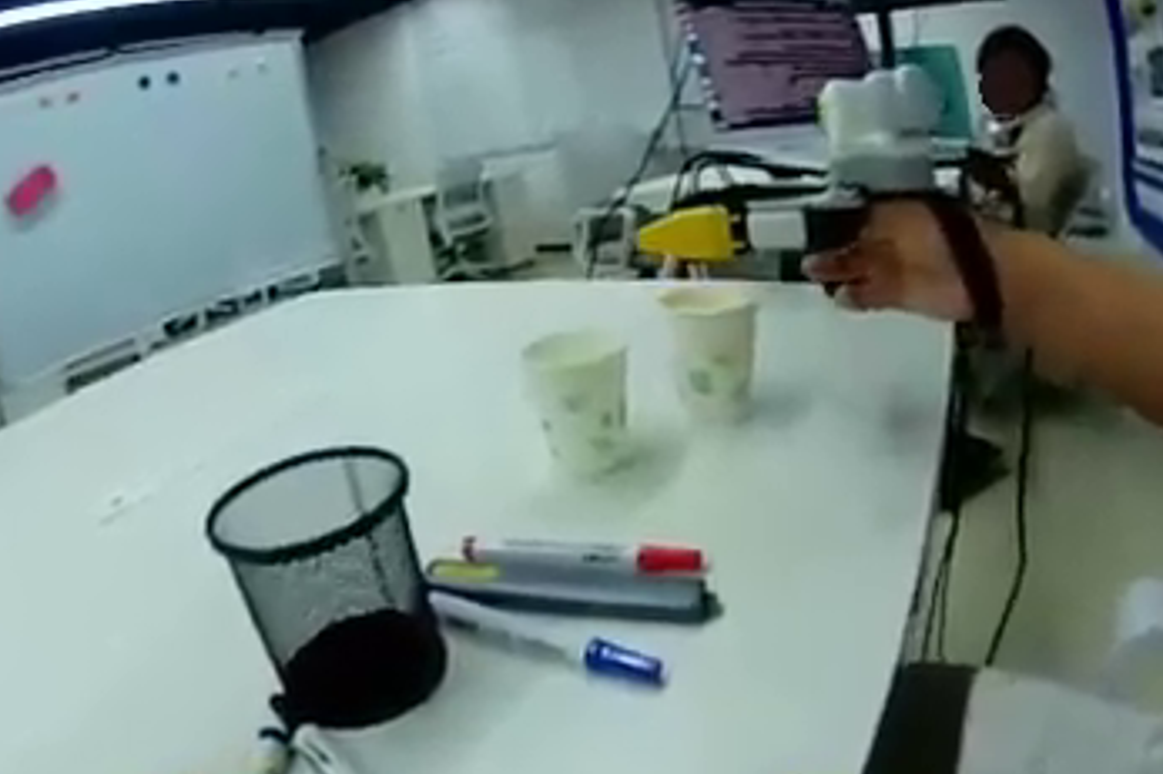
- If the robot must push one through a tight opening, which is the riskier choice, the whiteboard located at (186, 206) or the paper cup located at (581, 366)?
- the whiteboard
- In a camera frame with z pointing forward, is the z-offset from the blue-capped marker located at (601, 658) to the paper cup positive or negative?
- positive
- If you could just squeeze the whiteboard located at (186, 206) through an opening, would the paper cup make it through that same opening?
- yes
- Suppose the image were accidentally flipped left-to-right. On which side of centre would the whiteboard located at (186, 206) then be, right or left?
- right
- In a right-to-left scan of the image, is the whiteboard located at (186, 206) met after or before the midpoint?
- after
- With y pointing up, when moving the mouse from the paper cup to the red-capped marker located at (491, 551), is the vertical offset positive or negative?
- negative
